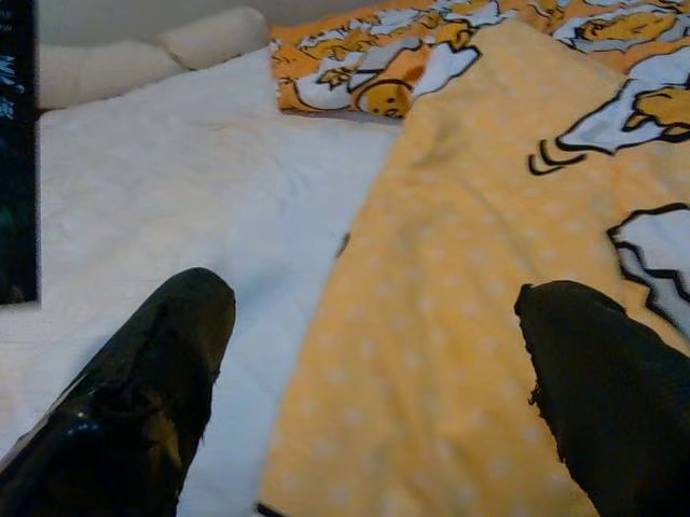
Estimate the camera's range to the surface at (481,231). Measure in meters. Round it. 0.32 meters
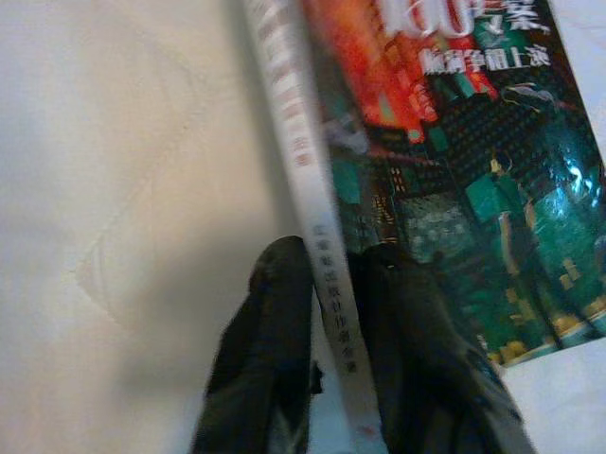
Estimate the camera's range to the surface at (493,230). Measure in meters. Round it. 0.14 meters
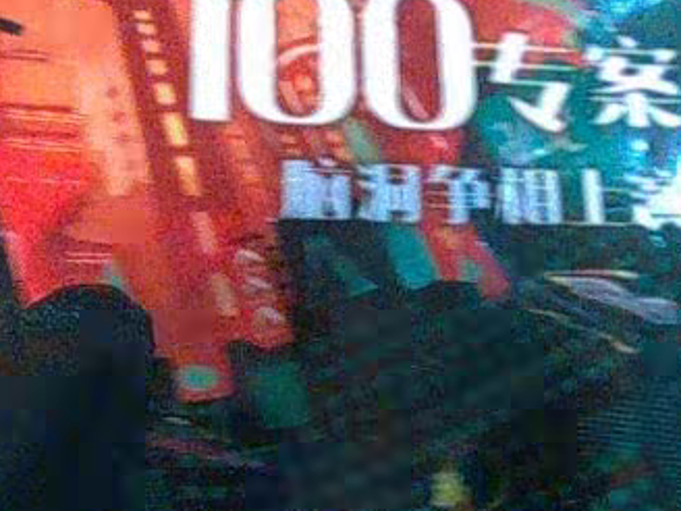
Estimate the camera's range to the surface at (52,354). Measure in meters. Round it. 0.08 meters
